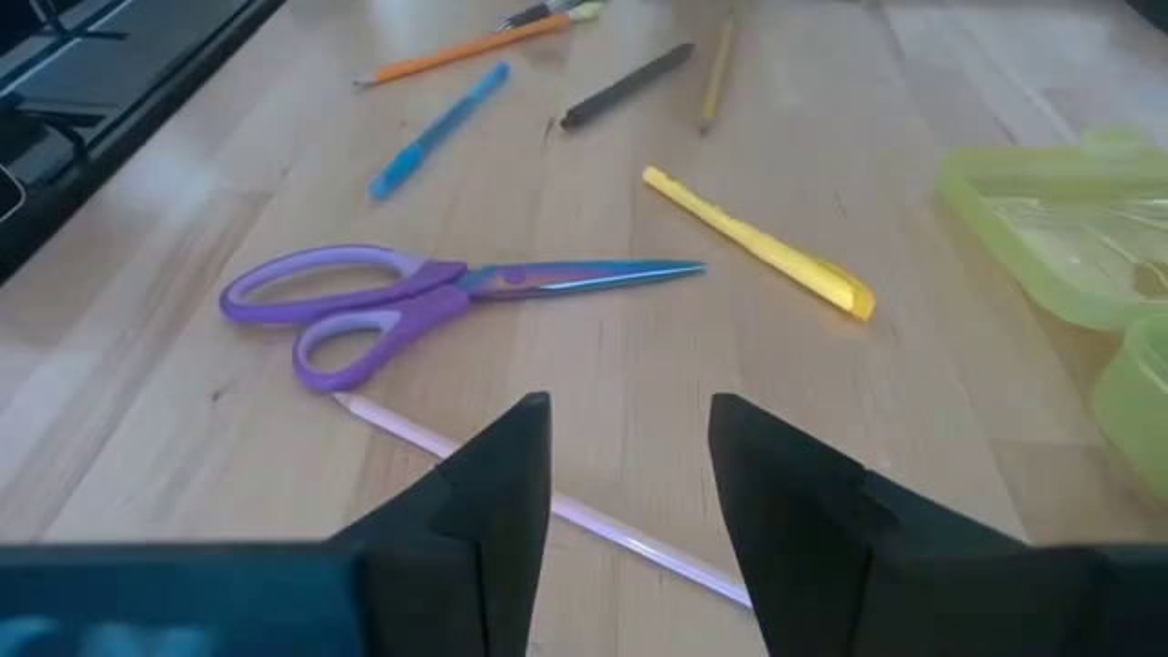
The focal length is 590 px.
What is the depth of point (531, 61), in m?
0.41
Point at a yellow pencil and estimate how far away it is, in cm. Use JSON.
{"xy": [716, 75], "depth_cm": 39.8}
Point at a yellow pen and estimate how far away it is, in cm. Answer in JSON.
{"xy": [829, 281], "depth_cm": 26.2}
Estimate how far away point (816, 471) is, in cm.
7.2
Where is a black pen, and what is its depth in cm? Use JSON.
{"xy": [676, 57], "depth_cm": 41.2}
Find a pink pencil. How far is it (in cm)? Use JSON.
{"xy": [378, 417], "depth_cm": 21.9}
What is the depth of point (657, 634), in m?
0.17
